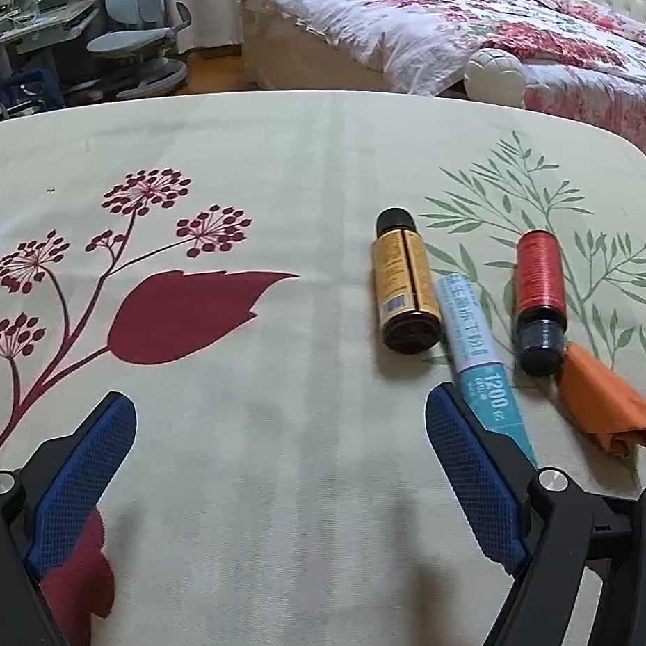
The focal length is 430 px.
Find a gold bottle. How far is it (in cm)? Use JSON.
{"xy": [402, 291], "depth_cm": 15.6}
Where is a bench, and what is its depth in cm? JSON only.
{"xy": [273, 203], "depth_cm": 23.8}
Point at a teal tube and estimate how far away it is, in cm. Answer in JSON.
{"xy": [478, 357], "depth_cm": 14.6}
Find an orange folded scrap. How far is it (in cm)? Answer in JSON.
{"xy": [604, 408], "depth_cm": 11.7}
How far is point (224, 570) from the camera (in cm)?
10.8
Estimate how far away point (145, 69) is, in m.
2.150
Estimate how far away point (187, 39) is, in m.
2.424
